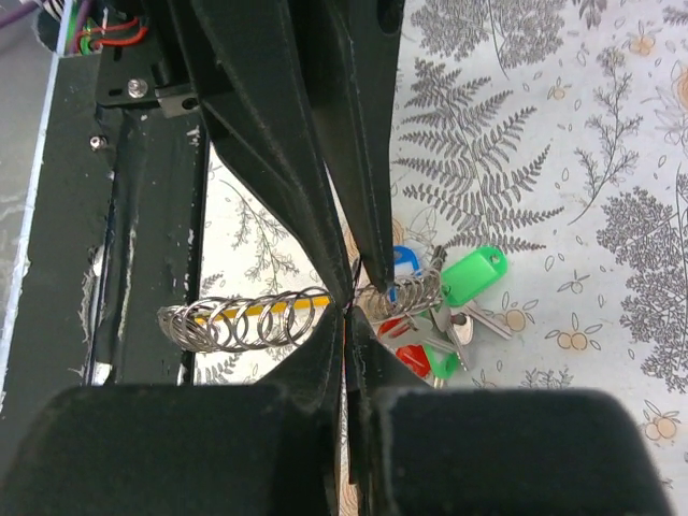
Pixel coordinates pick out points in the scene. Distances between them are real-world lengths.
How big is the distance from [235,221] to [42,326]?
144 mm

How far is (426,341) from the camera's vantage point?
24.6 centimetres

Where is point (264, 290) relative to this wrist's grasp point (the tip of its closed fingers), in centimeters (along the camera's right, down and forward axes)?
(-5.2, -0.1, 11.8)

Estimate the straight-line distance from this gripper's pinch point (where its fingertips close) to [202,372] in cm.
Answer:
15.0

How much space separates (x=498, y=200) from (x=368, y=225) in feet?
0.54

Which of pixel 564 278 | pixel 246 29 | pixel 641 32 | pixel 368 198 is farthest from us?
pixel 641 32

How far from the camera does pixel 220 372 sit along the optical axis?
0.26 m

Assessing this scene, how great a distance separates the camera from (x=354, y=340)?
0.11 m

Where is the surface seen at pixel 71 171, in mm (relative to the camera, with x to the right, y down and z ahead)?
(-200, -66, 301)

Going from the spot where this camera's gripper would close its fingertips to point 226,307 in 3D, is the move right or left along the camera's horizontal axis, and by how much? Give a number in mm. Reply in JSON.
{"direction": "left", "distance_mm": 45}

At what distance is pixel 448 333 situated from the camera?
24.7cm

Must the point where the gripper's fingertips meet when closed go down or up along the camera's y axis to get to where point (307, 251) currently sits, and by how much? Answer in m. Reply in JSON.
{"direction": "up", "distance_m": 0.022}

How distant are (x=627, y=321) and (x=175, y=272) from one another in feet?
0.91

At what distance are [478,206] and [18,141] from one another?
341 mm

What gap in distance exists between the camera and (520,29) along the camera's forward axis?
29.3 cm

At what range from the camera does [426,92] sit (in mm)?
289

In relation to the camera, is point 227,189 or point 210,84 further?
point 227,189

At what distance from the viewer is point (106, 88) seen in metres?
0.31

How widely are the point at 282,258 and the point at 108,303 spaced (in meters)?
0.12

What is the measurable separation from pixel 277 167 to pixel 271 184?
0.074 feet

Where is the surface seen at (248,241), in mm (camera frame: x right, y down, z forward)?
(-65, -14, 277)

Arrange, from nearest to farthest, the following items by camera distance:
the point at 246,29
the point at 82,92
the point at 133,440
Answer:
the point at 133,440 → the point at 246,29 → the point at 82,92

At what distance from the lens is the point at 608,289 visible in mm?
245

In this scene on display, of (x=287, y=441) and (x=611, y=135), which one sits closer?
(x=287, y=441)

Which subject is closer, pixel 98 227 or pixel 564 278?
pixel 564 278

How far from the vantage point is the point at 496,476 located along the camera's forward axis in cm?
3.0

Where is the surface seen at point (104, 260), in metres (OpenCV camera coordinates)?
(-0.165, -0.001, 0.283)
